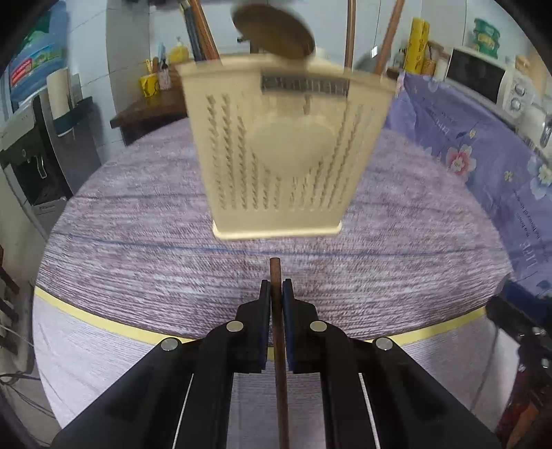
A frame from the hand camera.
distance from camera to point 442,330 in centimetres? 14.2 centimetres from the camera.
What depth does the camera see point 102,279 at in centimetres? It's roughly 15.5 centimetres from the lens.
How much more distant than point 361,229 is point 115,153 in centimetres? 44.1 centimetres more distance.
Which one is closer to the lens, point 105,213 or point 111,150, in this image? Point 105,213, it seems.
Work out how far point 314,228 is from the camera's viewpoint. Give it in centimetres. 20.6 centimetres, roughly.
Between point 105,213 and point 115,153, how far is it in centimetres? They're about 71.4 centimetres apart.
What is the Euclidean distance between point 361,229 and point 102,279 in centimetres? They're about 27.9 centimetres apart.
